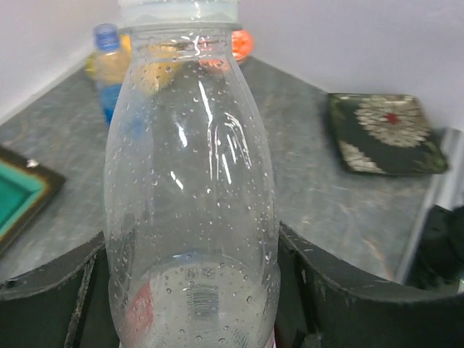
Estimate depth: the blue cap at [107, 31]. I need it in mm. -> I'd estimate 407 mm.
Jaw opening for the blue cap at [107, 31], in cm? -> I'd say 3.0 cm.
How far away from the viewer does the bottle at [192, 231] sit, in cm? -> Depth: 8.2 cm.
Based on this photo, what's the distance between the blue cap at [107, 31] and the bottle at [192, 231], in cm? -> 40.0 cm
